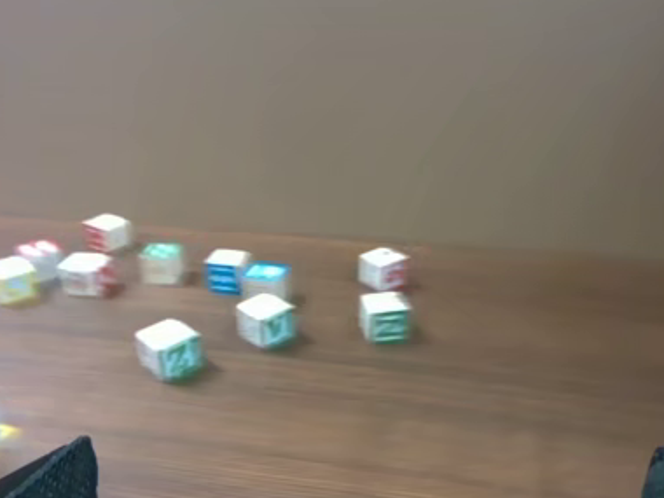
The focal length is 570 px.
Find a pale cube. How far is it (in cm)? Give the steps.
Pixel: (264, 311)
Edge pixels: (237, 323), (293, 318)
Size in pixels = √((293 − 237)² + (323 − 318)²) = 56 px
Real size ≈ 4.4 cm
Depth = focal length × real size ÷ size in pixels = 570 × 4.4 ÷ 56 = 44.8 cm
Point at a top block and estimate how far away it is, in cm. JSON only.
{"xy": [109, 233], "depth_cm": 59.1}
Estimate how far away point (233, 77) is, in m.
0.583
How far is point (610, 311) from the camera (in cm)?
51.6
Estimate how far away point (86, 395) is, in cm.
39.2
